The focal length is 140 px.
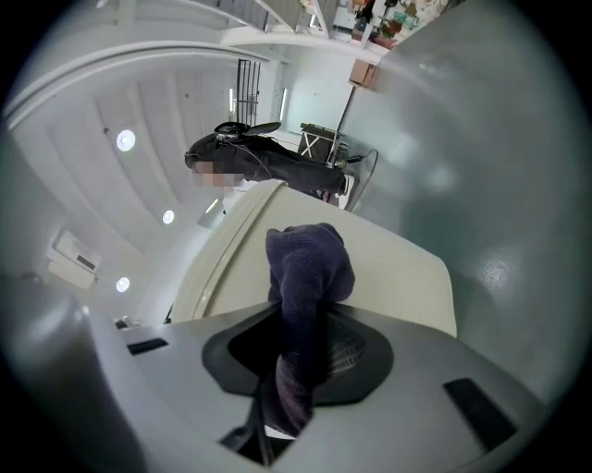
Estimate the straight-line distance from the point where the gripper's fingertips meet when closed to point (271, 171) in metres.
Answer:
1.053

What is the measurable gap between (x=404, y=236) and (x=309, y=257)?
44.7 centimetres

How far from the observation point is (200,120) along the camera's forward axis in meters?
4.142

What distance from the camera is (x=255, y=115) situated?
384.9cm

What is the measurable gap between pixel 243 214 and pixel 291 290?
4.42 inches

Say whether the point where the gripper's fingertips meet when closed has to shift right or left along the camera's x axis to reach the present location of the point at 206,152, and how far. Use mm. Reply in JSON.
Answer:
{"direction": "left", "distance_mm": 742}

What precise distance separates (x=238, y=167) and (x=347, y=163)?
1263 millimetres

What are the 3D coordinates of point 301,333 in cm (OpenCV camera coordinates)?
(0.2, 6.3, 7.6)

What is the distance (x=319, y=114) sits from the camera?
4052 mm

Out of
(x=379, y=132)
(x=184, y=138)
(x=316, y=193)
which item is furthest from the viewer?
(x=184, y=138)

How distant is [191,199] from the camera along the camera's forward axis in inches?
219.25

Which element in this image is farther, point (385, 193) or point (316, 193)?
point (316, 193)

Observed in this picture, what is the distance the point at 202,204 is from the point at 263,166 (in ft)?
22.898

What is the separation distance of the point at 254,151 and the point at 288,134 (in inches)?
100.90

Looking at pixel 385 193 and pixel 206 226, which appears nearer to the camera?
pixel 385 193

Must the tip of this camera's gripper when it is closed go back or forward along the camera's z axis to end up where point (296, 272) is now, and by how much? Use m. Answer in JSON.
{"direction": "back", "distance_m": 0.022}

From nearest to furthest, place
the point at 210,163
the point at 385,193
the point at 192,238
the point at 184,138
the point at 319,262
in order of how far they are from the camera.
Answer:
the point at 319,262 → the point at 385,193 → the point at 210,163 → the point at 184,138 → the point at 192,238

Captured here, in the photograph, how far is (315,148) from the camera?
2.198 metres

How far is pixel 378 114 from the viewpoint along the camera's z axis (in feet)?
2.694

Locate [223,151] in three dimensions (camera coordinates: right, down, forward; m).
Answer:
(-0.582, -0.633, 0.939)

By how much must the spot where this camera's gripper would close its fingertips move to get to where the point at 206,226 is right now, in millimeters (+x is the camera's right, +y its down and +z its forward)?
(-4362, -303, 5959)

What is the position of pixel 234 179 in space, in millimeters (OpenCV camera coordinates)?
(-521, -436, 1066)

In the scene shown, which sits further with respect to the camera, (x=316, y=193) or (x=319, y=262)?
(x=316, y=193)

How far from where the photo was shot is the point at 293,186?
1043mm

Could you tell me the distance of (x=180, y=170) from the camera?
4.468m

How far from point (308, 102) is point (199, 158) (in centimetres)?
501.3

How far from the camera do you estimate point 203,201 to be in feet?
20.597
